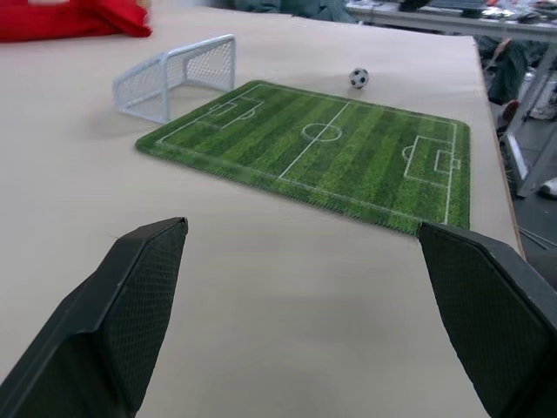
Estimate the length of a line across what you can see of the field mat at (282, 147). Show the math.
Actual size ~ 23.7 cm
Endpoints: (168, 124), (469, 185)
Size in pixels = sqrt((469 - 168)**2 + (185 - 124)**2) = 307 px
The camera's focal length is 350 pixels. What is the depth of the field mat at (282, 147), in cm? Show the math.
Distance from the camera = focal length * actual size / size in pixels = 350 * 23.7 / 307 = 27.0 cm
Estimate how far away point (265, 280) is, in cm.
15.8
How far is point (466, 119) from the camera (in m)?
0.334
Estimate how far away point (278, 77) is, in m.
0.420
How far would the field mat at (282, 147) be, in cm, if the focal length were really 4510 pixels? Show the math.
Distance from the camera = focal length * actual size / size in pixels = 4510 * 23.7 / 307 = 348.2 cm
